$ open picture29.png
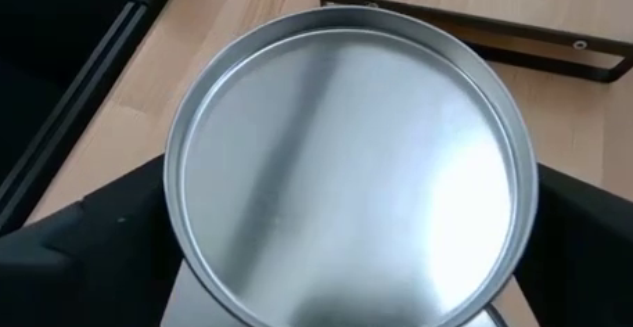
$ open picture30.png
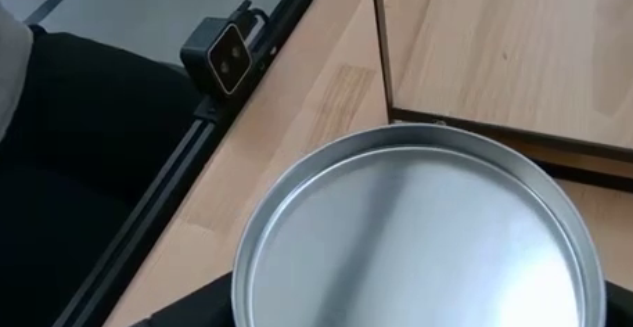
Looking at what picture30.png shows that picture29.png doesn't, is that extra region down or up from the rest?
up
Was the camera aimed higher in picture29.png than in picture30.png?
no
